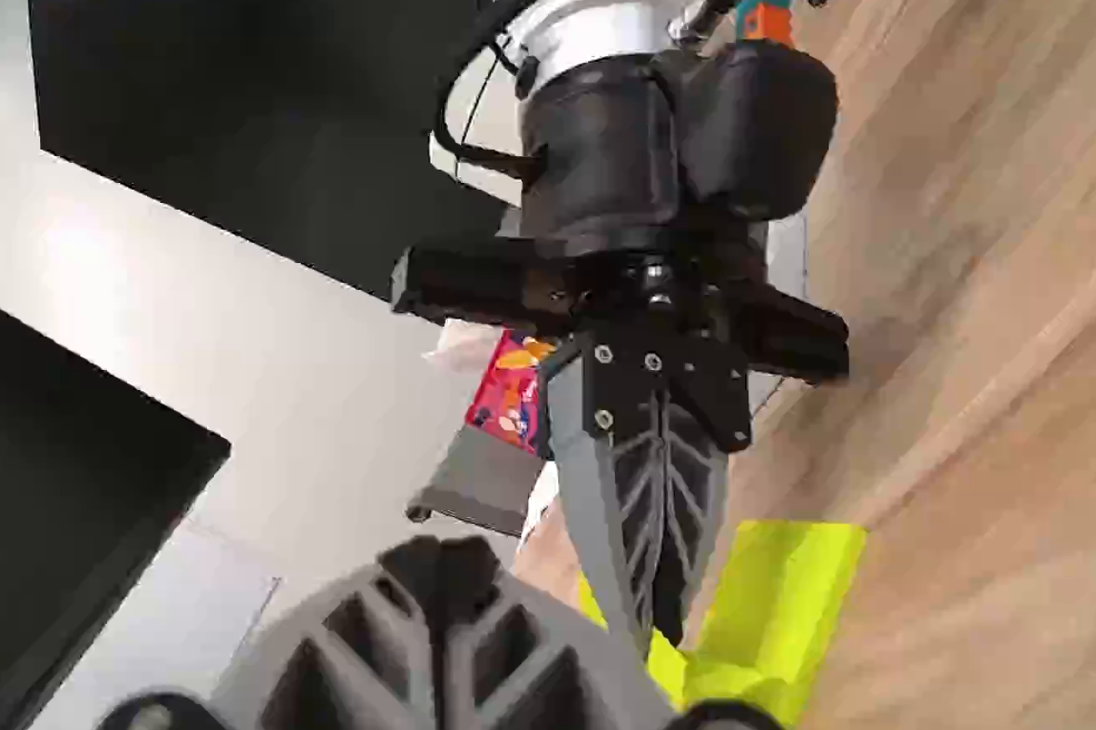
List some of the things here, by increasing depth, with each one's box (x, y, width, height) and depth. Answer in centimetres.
1. yellow paper: [577, 521, 288, 207], 22.2 cm
2. red snack package: [466, 329, 89, 125], 102.4 cm

